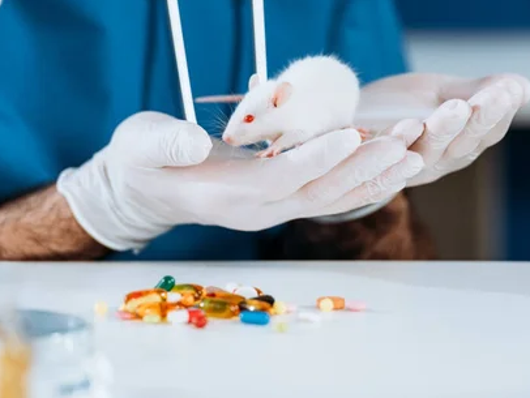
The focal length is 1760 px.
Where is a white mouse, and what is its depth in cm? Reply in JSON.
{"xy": [294, 105], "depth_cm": 94.2}
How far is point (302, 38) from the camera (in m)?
1.26
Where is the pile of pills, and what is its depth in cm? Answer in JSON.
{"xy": [216, 304], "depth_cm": 84.4}
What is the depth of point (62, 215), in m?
1.08
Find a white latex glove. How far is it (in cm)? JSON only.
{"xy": [225, 180], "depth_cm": 97.0}
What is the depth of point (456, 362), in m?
0.76
